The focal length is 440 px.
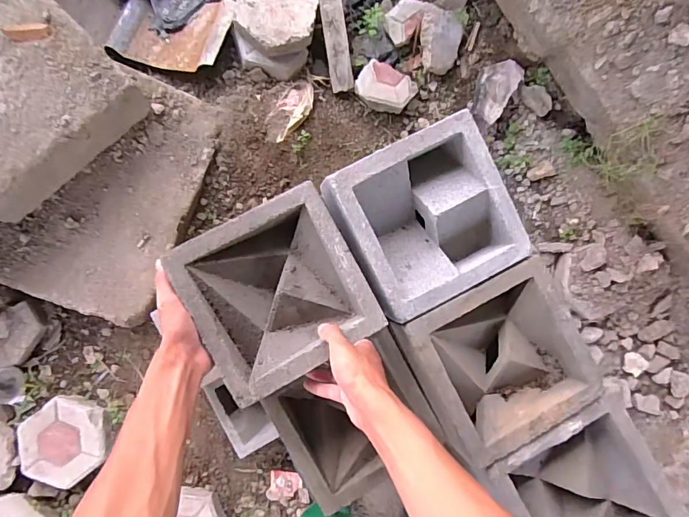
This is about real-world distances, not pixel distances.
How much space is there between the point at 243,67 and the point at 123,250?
1.820ft

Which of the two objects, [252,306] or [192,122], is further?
[192,122]

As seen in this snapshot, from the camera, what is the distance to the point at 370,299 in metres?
0.526

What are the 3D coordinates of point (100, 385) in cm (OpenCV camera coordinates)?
(-61.8, 32.1, 112.5)

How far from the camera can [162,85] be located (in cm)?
106.3

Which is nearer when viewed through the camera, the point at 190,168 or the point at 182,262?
the point at 182,262

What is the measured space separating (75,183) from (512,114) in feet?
3.651

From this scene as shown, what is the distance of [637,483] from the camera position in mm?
569

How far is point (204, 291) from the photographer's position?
20.41 inches

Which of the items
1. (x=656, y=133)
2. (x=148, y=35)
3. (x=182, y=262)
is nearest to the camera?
(x=182, y=262)

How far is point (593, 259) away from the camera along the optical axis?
1.168 metres

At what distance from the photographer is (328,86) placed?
1205 millimetres

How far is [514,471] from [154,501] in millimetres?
416

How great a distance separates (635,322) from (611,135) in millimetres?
545

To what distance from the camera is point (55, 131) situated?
2.909 ft

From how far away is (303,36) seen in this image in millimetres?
1096

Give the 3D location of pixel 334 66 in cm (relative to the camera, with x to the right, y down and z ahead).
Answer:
(-2.6, -50.0, 115.6)

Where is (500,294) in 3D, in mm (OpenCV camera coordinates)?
(198, 46, 566)

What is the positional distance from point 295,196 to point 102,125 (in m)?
0.649

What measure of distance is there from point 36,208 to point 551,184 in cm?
128.9

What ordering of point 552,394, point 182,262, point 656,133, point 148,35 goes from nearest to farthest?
point 182,262 < point 552,394 < point 656,133 < point 148,35

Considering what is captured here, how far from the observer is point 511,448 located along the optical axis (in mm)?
544
